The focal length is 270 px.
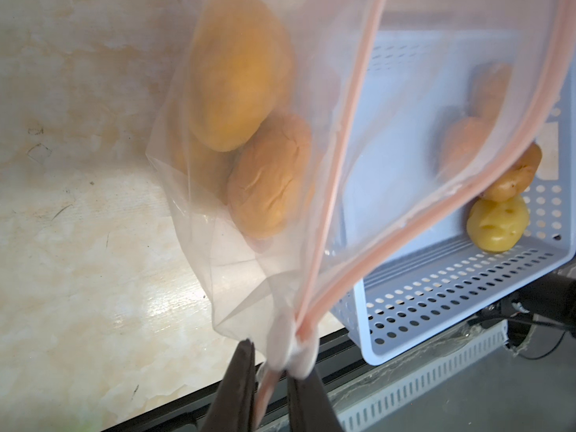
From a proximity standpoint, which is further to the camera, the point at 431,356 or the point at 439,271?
the point at 431,356

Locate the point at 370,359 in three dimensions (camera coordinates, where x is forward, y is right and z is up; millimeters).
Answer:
(237, 69, -114)

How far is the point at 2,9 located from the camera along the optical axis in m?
0.166

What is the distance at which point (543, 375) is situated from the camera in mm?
526

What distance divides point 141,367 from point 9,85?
233mm

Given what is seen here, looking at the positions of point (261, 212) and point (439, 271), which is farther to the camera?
point (439, 271)

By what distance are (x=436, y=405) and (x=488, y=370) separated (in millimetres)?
117

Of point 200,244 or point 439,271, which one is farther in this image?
point 439,271

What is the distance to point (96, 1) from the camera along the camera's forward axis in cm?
18.9

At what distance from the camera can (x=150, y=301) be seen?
0.750 ft

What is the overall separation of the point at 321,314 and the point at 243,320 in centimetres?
17.4

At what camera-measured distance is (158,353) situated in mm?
236

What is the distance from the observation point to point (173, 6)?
0.212 m

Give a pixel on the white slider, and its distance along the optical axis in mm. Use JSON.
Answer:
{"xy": [289, 356], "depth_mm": 84}

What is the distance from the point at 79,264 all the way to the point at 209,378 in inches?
6.09

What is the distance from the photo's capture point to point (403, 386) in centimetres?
37.6

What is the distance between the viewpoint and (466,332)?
1.368ft

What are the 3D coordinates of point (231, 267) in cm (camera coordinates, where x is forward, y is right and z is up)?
(24.9, -5.4, -4.5)
